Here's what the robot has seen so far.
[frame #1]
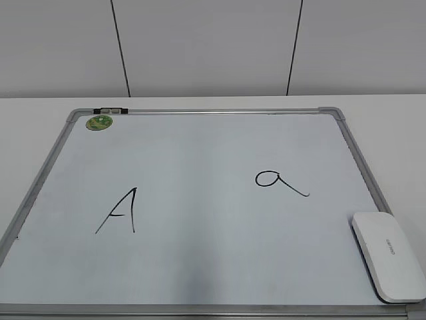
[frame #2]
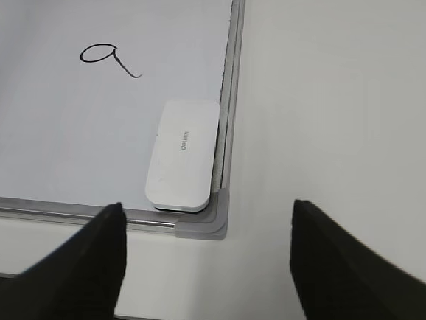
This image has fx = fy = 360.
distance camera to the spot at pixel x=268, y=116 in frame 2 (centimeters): 41.1
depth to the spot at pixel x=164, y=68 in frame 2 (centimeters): 45.1
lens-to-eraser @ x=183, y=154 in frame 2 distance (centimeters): 35.9
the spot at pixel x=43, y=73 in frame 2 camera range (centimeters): 45.2
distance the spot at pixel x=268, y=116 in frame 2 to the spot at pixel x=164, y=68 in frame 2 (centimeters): 14.7
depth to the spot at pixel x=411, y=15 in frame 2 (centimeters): 50.3
